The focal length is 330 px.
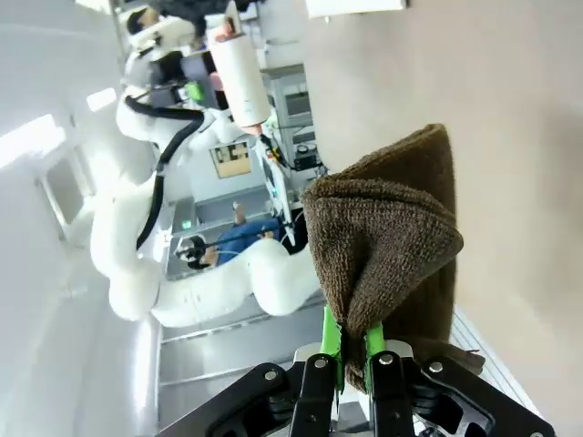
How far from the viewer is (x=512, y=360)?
27.7cm

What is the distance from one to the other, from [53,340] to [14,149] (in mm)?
1339

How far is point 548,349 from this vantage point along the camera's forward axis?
0.220m

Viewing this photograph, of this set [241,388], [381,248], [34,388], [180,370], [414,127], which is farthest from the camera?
[180,370]

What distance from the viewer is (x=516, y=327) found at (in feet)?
0.878

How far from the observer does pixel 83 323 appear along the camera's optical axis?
2181 millimetres

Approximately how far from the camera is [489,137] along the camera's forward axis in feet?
0.829

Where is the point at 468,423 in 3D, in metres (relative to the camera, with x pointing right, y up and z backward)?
(0.052, -0.056, -0.073)

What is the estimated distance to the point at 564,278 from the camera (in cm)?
19.7

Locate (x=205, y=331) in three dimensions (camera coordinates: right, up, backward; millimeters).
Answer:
(-917, -1167, -3558)

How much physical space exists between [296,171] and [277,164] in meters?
0.141

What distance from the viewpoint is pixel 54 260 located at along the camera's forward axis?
6.607ft

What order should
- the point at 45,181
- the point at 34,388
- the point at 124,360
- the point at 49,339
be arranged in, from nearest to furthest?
the point at 34,388
the point at 49,339
the point at 45,181
the point at 124,360

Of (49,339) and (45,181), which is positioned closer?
(49,339)

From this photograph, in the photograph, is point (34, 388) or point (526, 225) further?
point (34, 388)

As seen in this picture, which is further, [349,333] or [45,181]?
[45,181]

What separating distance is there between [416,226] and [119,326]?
3221 millimetres

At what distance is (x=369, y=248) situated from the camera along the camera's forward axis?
12.0 cm

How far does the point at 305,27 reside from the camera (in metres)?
0.624

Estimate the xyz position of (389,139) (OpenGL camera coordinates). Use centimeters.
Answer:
(14.7, 12.7, -45.0)

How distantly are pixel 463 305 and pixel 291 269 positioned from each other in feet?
1.285

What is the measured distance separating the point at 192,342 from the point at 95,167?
217.0cm

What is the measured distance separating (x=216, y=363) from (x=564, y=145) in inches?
140.90
